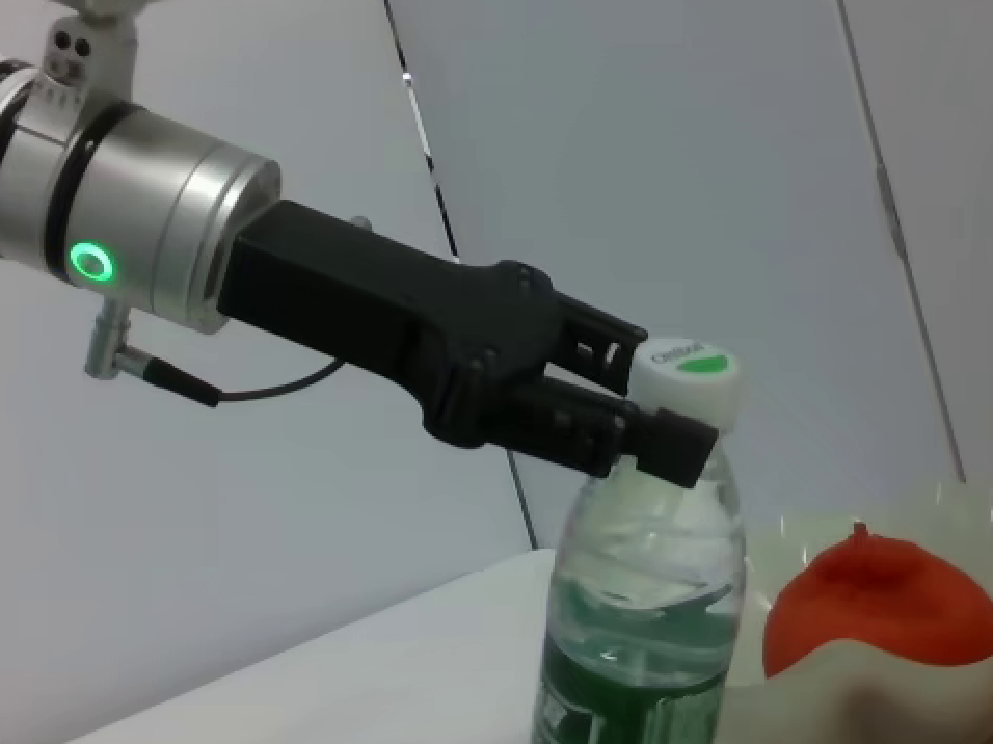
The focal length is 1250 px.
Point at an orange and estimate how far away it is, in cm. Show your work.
Pixel: (879, 607)
Endpoints: (776, 601), (984, 590)
Apparent size = √((984 − 776)² + (601 − 590)²) = 208 px
Physical size ≈ 7.4 cm
Distance = focal length × physical size / apparent size = 1250 × 7.4 / 208 = 44.5 cm
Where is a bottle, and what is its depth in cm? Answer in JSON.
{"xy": [634, 674], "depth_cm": 37.4}
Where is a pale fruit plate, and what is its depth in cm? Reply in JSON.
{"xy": [910, 724], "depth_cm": 43.4}
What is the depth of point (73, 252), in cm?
37.0
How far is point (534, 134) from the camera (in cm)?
85.5
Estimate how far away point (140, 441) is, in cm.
84.7
